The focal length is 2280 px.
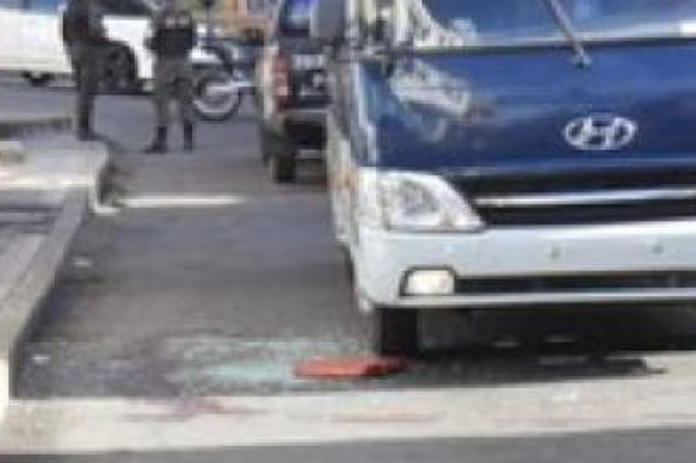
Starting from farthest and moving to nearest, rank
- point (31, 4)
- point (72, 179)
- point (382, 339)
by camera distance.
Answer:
1. point (31, 4)
2. point (72, 179)
3. point (382, 339)

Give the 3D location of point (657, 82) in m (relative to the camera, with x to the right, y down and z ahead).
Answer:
(1.36, -0.66, 10.15)

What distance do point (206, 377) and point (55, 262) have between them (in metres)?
3.49

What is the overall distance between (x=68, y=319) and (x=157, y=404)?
2.83m

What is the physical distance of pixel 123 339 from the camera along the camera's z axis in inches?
473

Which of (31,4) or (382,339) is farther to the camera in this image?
(31,4)

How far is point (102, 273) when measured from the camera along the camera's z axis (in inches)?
587

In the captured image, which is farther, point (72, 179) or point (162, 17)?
point (162, 17)

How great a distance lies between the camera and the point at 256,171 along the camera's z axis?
2272 cm

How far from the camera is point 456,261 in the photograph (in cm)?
1012

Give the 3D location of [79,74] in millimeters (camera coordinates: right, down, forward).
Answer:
(-2910, -1702, 24602)

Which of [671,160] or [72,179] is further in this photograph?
[72,179]

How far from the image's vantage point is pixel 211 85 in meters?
30.0

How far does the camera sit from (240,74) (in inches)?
1198

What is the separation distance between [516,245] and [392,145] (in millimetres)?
710

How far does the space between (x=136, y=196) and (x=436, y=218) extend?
10.4 metres

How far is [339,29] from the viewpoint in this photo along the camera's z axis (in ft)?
36.8

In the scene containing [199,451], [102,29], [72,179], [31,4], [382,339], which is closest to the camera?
[199,451]

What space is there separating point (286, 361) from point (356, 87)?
1417 millimetres

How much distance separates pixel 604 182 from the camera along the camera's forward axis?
33.2ft

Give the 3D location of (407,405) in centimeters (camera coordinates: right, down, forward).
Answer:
(25, 75, 987)

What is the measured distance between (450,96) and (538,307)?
7.83 feet

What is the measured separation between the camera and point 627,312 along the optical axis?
488 inches
